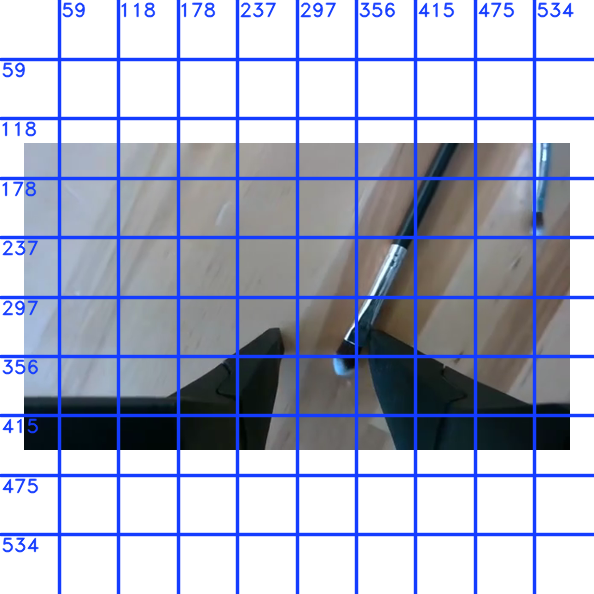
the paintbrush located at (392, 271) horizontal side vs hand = right
